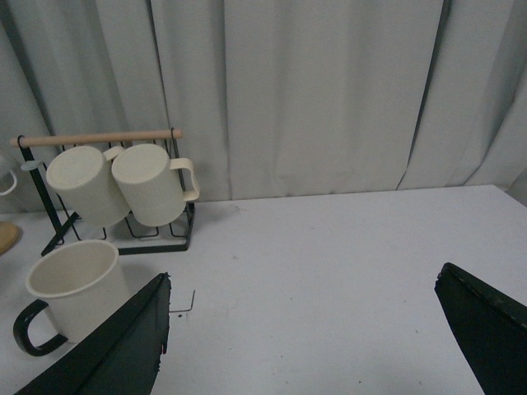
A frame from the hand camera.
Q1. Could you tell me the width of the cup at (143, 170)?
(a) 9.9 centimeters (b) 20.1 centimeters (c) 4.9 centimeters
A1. a

